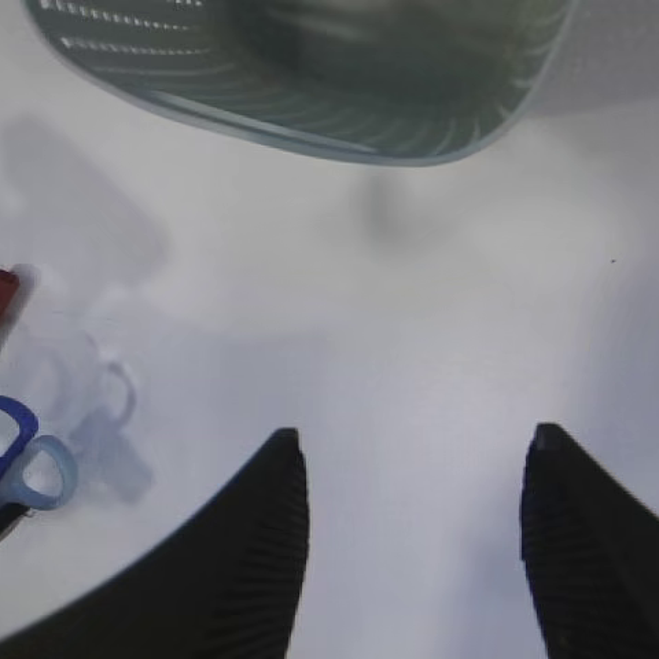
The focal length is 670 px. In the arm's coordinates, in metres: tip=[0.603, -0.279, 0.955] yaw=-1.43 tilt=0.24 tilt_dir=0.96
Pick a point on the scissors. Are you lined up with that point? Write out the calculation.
Scissors: at (0, 486)
Going straight down, the gripper lands at: (473, 266)
Offset right in the picture ~ -0.217 m
Offset up in the picture ~ -0.109 m
Picture right, in the arm's axes = (cos(yaw), sin(yaw)) = (cos(-1.43), sin(-1.43)) = (0.140, -0.990)
Picture up, in the arm's axes = (-sin(yaw), cos(yaw)) = (0.990, 0.140)
Move = offset right * picture right + offset up * picture up = -0.217 * (0.140, -0.990) + (-0.109) * (0.990, 0.140) = (-0.138, 0.200) m
New position = tip + move = (0.603, -0.279) + (-0.138, 0.200) = (0.465, -0.079) m
Distance to move = sqrt((-0.138)**2 + 0.200**2) = 0.243 m
Lined up (within 0.02 m)? 0.243 >= 0.02, so no
